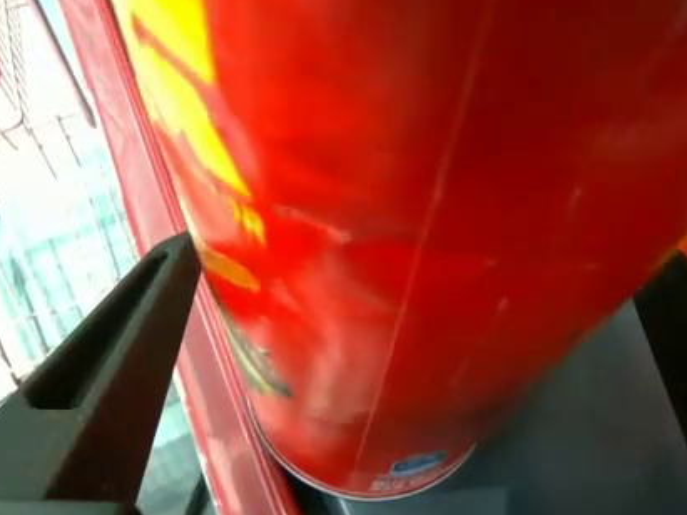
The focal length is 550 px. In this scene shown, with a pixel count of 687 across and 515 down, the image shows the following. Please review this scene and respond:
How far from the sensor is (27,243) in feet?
3.932

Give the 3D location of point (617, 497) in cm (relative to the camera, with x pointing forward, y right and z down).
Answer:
(14.3, 7.4, 6.5)

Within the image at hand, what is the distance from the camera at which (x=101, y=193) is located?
4.040 ft

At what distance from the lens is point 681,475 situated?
144mm

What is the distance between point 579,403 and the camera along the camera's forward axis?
0.153 metres

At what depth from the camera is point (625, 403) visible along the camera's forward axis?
15.2cm

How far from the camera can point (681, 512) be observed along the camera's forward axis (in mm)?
141

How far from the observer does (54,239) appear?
47.02 inches

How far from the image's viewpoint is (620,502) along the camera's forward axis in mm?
143

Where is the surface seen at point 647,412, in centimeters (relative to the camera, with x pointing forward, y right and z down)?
(15.1, 8.7, 4.4)

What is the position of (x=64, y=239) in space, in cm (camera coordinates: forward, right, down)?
(119.2, -59.5, -3.7)

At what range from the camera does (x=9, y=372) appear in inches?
41.59

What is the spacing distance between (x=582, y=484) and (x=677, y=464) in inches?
1.10
